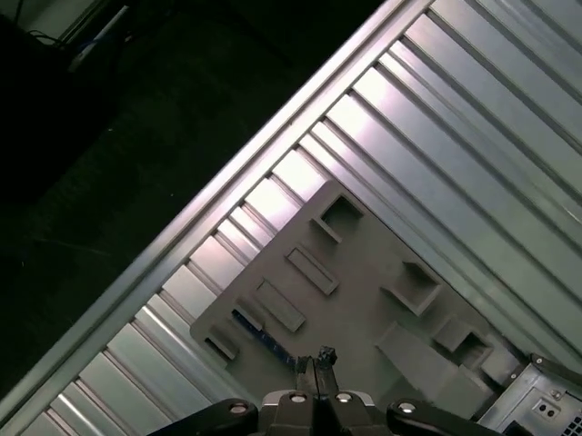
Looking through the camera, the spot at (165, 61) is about 1205 millimeters away.
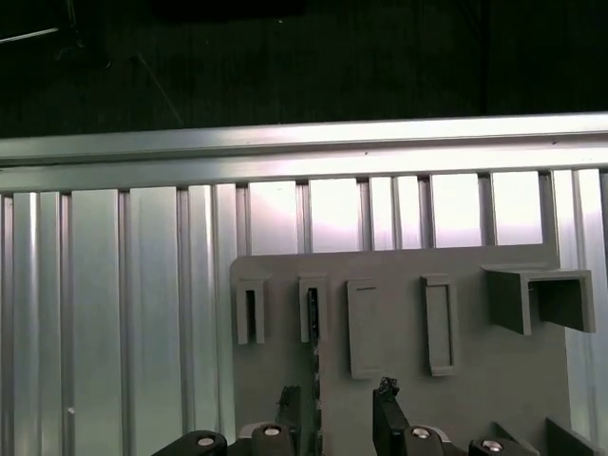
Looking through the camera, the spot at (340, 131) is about 245 millimeters away.
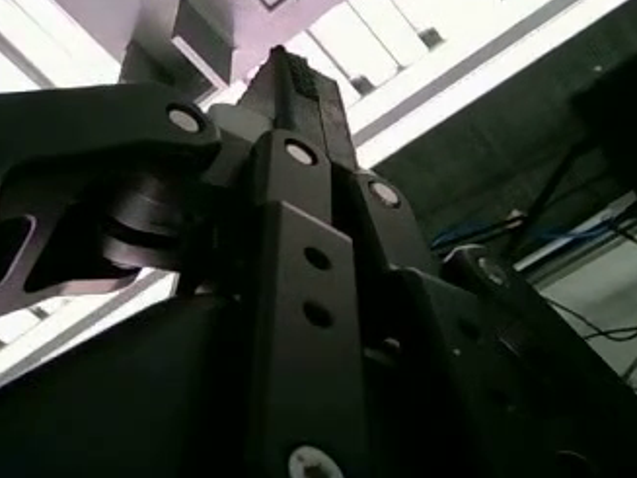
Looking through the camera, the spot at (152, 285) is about 449 millimeters away.
